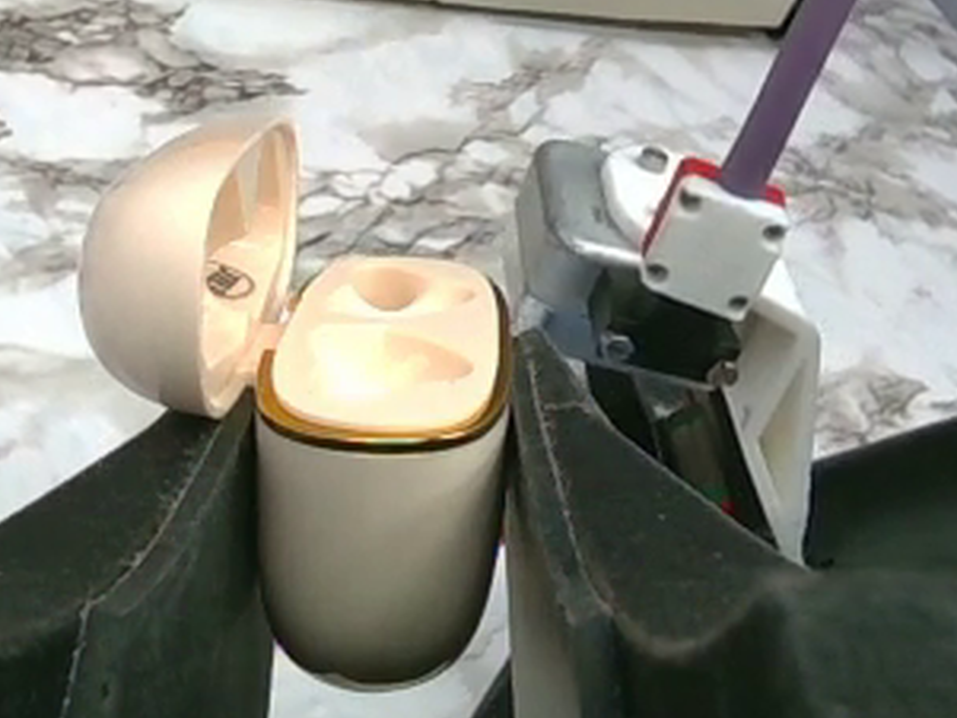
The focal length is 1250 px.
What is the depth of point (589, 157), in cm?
22.9
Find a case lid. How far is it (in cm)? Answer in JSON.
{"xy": [182, 277], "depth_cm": 10.4}
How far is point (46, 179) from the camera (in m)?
0.406
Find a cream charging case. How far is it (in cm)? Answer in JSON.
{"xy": [373, 373], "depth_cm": 11.2}
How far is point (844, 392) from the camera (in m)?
0.528
